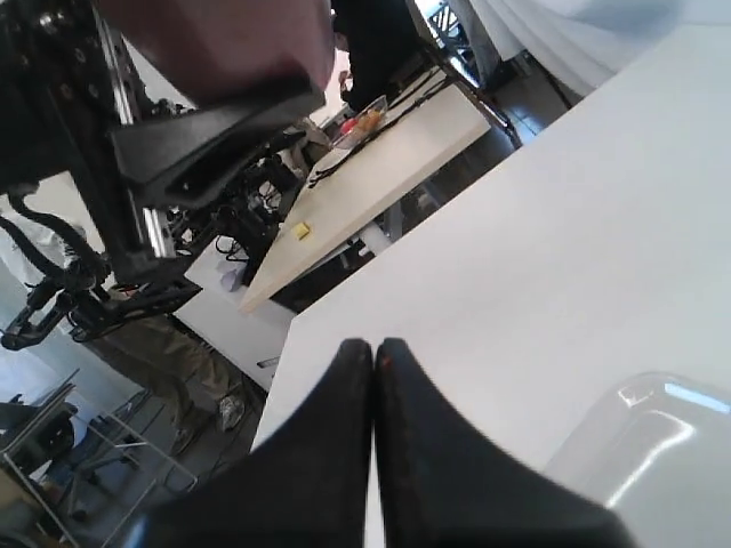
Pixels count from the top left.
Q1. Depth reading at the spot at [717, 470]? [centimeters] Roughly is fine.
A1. ~27cm

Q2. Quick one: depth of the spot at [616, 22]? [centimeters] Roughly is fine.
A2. ~89cm

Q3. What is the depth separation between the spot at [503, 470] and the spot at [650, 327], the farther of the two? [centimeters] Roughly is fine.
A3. ~31cm

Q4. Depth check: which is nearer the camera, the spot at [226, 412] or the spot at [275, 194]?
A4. The spot at [275, 194]

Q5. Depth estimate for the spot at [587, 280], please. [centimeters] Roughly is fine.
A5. ~46cm

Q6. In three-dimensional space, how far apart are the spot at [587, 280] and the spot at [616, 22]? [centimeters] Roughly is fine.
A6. ~62cm

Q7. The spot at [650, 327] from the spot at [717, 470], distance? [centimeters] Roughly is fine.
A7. ~12cm

